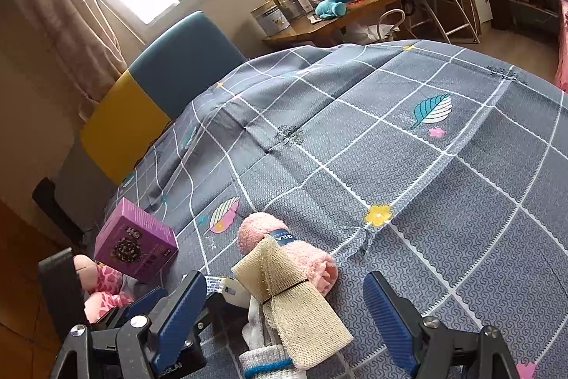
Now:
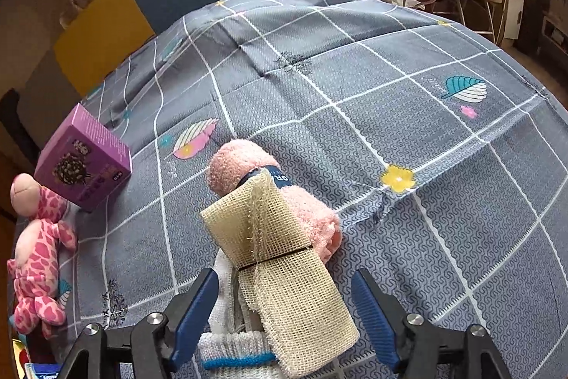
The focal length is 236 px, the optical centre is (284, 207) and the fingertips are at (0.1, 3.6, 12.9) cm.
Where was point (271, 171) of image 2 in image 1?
[279, 233]
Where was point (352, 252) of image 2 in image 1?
[347, 279]
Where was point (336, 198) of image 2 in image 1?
[332, 242]
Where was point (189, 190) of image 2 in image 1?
[227, 257]
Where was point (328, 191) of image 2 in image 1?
[326, 238]
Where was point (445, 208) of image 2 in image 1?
[420, 227]
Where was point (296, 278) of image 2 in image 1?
[298, 302]
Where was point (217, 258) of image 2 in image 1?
[251, 301]
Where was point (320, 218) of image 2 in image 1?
[314, 260]
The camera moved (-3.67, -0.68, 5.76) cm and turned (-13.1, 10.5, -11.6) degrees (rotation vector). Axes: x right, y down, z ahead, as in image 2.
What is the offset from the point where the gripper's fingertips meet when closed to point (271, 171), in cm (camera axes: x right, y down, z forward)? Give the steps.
In image 1: (279, 233)
Lens distortion: small
Corrected for the turn = (279, 233) rotated by (13.1, -10.5, 11.6) degrees = (235, 173)
Disparity in x = 235 − 271 = -36 px
Pixels from centre = 235 − 284 = -49 px
Depth = (focal length × move right − pixels from centre × move ahead) ÷ disparity = (236 × (-3.67) − (-49) × 5.76) ÷ (-36) = (-866.12 − (-282.24)) ÷ (-36) = -583.88 ÷ (-36) = 16.2 cm
Right of the camera = (x − centre x) × depth ÷ focal length = (271 − 284) × 16.2 ÷ 236 = -0.9 cm
Down from the camera = (y − centre y) × depth ÷ focal length = (171 − 207) × 16.2 ÷ 236 = -2.5 cm
From the fingertips = (right, down, depth) − fingertips = (-0.9, -2.5, 16.2) − (0.1, 3.6, 12.9) = (-1.0, -6.1, 3.3) cm
Between the fingers? no
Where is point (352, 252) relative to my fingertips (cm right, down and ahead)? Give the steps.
In image 1: (347, 279)
Lens distortion: small
Corrected for the turn = (347, 279) rotated by (13.1, -10.5, 11.6) degrees = (291, 228)
Disparity in x = 291 − 352 = -61 px
Pixels from centre = 291 − 284 = 7 px
Depth = (focal length × move right − pixels from centre × move ahead) ÷ disparity = (236 × (-3.67) − 7 × 5.76) ÷ (-61) = (-866.12 − 40.32) ÷ (-61) = -906.44 ÷ (-61) = 14.9 cm
Right of the camera ≈ 4.5 cm
Down from the camera ≈ 3.0 cm
From the fingertips = (right, down, depth) − fingertips = (4.5, 3.0, 14.9) − (0.1, 3.6, 12.9) = (4.4, -0.6, 2.0) cm
Between the fingers? no
